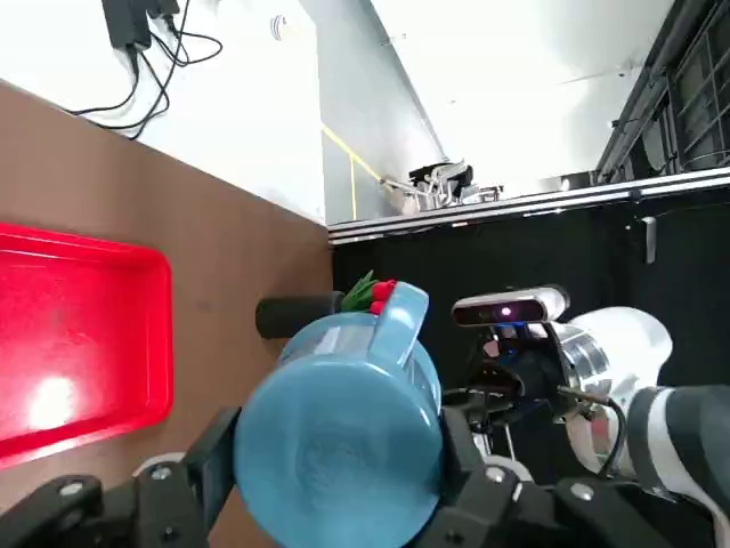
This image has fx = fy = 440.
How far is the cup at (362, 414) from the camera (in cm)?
13.3
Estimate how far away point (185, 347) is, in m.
0.763
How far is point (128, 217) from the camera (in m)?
0.678
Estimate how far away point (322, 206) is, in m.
1.365
